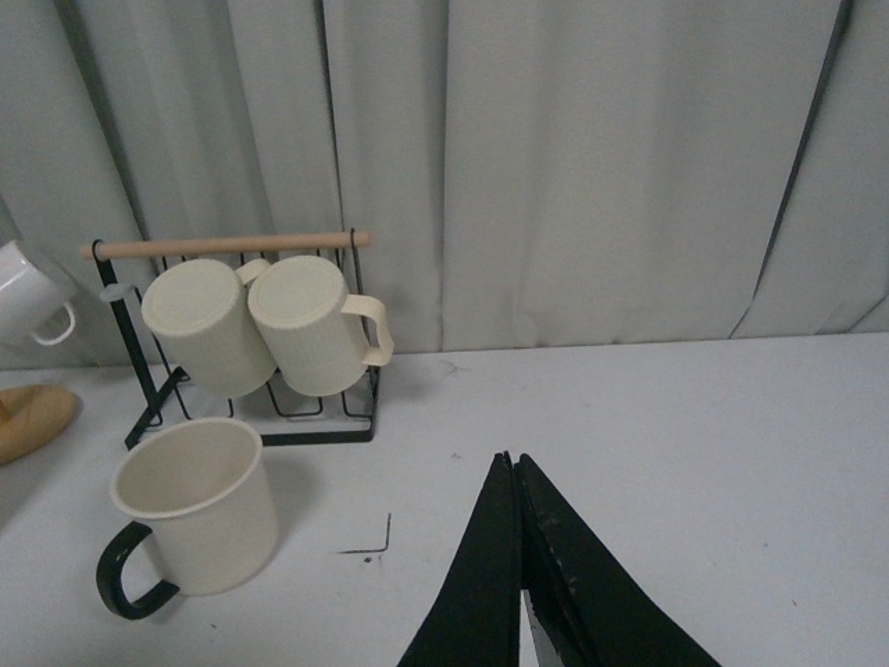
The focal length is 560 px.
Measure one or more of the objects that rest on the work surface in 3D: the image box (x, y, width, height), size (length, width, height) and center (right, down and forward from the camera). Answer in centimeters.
- white mug black handle: [96, 521, 83, 99], [3.8, 1.4, 8.0], [-18.9, 15.9, 33.9] cm

